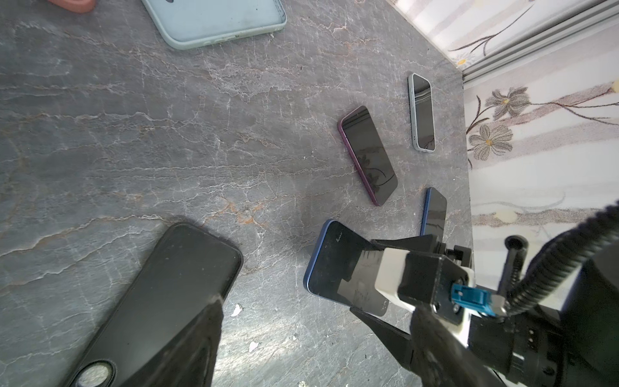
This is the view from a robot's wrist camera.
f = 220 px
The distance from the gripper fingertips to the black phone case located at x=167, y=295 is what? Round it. 16cm
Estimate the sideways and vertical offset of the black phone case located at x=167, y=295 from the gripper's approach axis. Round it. left: 13cm; down: 7cm
